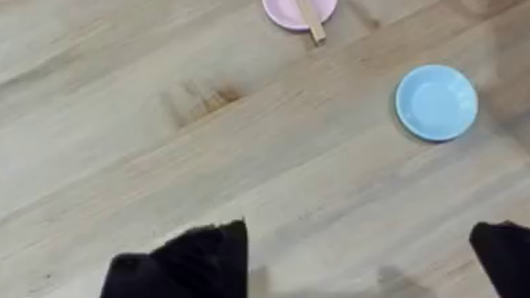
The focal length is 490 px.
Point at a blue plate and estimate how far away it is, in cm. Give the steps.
Position in the image: (437, 96)
Endpoints: (408, 74), (464, 131)
Span in pixels = √((464 − 408)² + (131 − 74)²) = 80 px
Real span ≈ 7.8 cm
Depth = focal length × real span / span in pixels = 490 × 7.8 / 80 = 47.8 cm
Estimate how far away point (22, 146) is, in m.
0.506
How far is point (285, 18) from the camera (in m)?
0.516
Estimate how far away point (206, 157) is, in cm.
49.4
